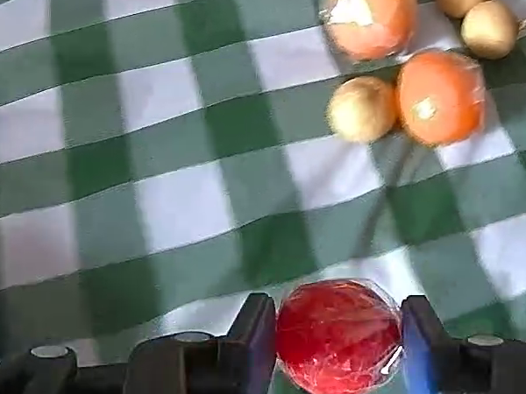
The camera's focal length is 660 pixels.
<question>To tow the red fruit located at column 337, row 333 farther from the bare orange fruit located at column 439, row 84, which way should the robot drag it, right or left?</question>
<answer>Left</answer>
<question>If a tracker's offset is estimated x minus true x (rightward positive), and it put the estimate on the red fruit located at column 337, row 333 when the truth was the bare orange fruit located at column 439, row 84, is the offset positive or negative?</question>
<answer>Negative</answer>
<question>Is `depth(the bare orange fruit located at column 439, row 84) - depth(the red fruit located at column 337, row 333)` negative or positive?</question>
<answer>Positive</answer>
